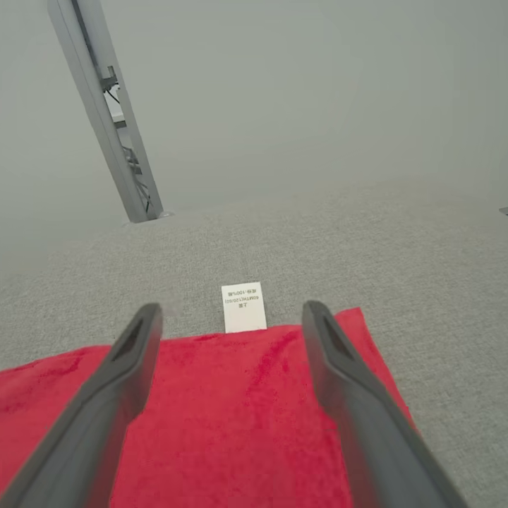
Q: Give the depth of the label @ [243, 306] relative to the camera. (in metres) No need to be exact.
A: 0.21 metres
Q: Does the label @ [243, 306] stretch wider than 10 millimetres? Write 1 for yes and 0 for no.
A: 1
